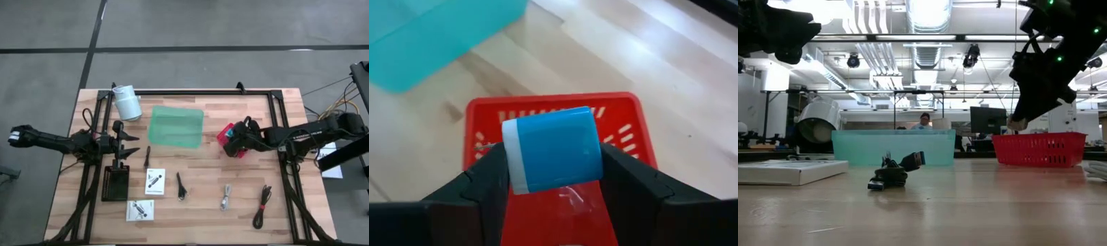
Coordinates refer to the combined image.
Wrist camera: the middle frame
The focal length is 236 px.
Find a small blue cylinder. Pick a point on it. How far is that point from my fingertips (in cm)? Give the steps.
Where the fingertips would meet: pixel (558, 154), depth ~ 10.9 cm
Small blue cylinder: pixel (552, 152), depth ~ 9.4 cm
Forward = object depth - fingertip depth = 9.4 - 10.9 = -1.5 cm
Right of the fingertips ~ -0.4 cm
Down from the fingertips ~ -0.4 cm
Distance = sqrt(forward**2 + right**2 + down**2) = sqrt((-1.5)**2 + (-0.4)**2 + (-0.4)**2) = 1.6 cm
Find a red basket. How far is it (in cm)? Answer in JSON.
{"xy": [634, 142], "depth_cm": 15.6}
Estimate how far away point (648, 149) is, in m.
0.15
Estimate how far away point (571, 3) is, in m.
0.27
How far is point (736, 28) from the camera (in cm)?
26.3
